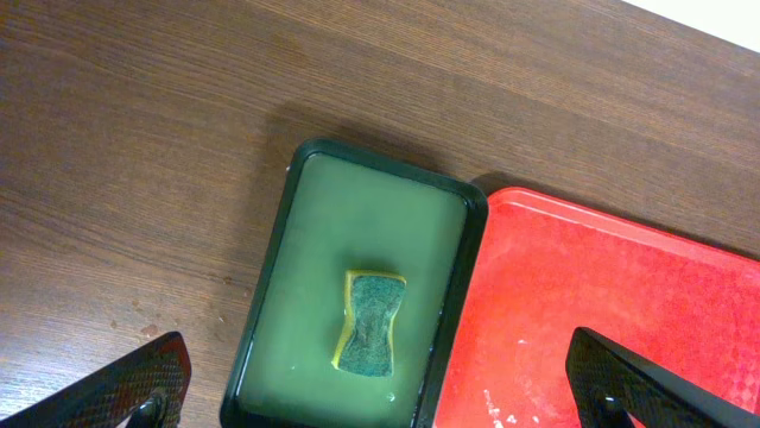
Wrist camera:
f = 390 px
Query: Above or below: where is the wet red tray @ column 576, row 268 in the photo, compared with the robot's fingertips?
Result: In the photo, the wet red tray @ column 576, row 268 is above the robot's fingertips.
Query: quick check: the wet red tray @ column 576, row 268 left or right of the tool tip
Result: Should be right.
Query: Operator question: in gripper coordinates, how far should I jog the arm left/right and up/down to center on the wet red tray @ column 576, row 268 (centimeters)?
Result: To center the wet red tray @ column 576, row 268 on the tool axis, the gripper moves 22 cm to the right and 17 cm down.
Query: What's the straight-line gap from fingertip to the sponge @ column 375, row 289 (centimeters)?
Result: The fingertips are 26 cm from the sponge @ column 375, row 289.
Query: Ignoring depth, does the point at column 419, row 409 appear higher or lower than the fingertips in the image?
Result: The point at column 419, row 409 is lower in the image.
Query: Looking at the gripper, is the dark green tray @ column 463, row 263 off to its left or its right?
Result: The dark green tray @ column 463, row 263? right.
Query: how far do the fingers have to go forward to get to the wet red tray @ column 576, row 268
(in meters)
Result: About 0.28 m along the axis.
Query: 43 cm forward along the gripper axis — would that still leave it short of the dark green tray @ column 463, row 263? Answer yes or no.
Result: no
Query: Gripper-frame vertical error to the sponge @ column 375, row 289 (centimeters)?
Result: For the arm to point straight at the sponge @ column 375, row 289, its up/down shift in the gripper frame is 15 cm down.
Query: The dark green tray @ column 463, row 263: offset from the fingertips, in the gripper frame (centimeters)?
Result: Measured from the fingertips in the end effector's frame, the dark green tray @ column 463, row 263 lies 8 cm to the right, 14 cm down and 25 cm forward.
